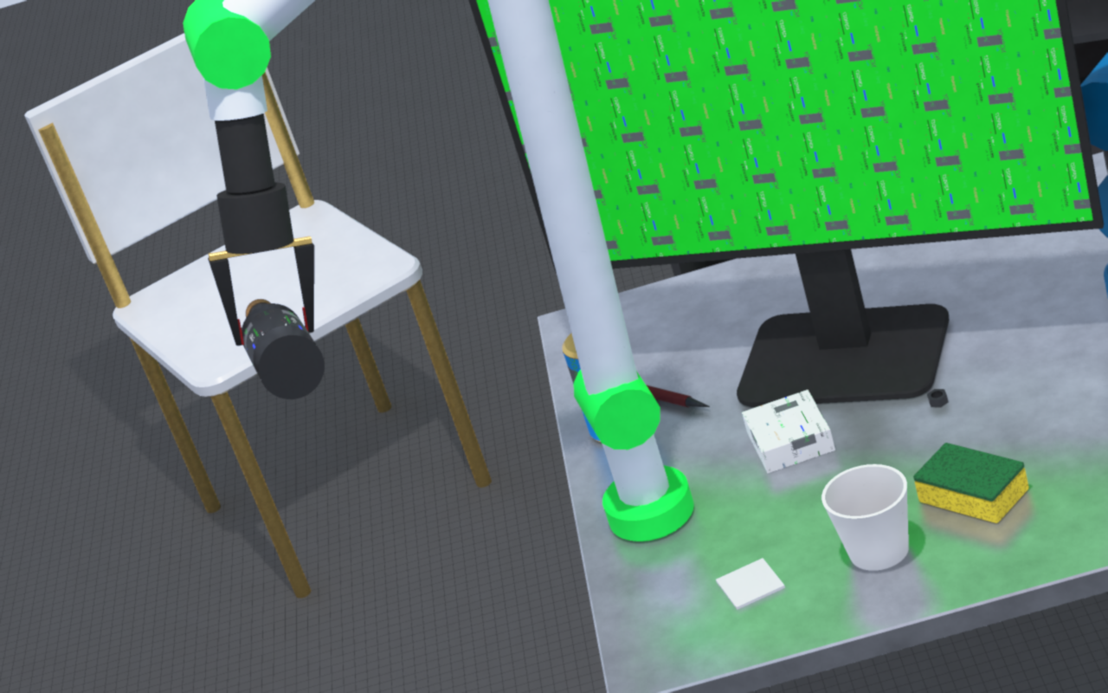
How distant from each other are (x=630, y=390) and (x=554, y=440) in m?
1.848

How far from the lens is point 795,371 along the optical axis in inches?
99.13

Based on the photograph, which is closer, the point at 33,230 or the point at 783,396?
the point at 783,396

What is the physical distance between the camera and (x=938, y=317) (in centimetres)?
252.9

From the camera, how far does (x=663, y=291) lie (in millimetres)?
2755

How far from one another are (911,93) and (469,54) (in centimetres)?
339.0

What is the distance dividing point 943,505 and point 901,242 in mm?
312

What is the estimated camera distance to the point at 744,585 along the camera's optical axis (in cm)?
224.3

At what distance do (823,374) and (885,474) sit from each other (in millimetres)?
292

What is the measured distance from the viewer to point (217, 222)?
522.0 cm

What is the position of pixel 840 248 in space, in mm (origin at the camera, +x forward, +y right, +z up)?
(2442, 308, 105)

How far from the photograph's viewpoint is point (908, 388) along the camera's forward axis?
243.2 centimetres

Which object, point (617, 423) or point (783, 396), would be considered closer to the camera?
point (617, 423)

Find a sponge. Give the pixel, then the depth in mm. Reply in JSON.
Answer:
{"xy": [971, 482], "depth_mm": 2231}

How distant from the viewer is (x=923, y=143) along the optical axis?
7.673 feet

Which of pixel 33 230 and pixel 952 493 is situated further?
pixel 33 230

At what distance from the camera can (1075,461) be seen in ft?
7.445

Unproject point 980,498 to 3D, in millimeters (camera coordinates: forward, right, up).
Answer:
(2214, 415, -148)

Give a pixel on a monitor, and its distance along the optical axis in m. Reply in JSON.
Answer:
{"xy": [821, 153], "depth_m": 2.379}
